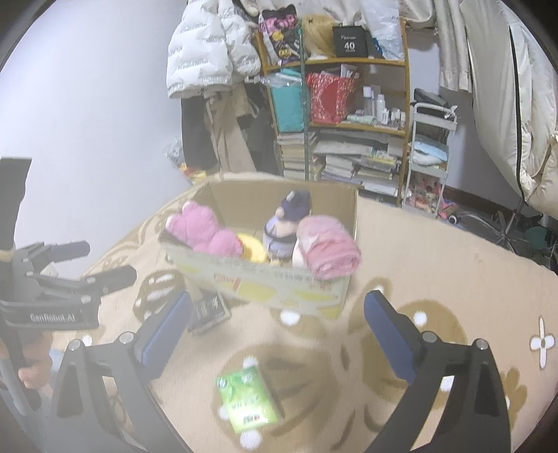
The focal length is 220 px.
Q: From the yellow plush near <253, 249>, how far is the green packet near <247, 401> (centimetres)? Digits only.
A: 20.7
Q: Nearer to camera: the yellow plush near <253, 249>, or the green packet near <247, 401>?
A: green packet
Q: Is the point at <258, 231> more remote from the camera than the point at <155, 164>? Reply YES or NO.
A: NO.
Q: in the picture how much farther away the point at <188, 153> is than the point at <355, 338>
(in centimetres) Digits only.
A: 86.1
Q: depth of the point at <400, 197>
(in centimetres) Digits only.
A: 96.1
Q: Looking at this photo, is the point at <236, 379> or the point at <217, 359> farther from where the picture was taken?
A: point at <217, 359>
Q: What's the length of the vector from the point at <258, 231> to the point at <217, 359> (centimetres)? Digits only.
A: 23.6
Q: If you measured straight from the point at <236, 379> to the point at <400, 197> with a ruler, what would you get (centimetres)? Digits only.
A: 107.4
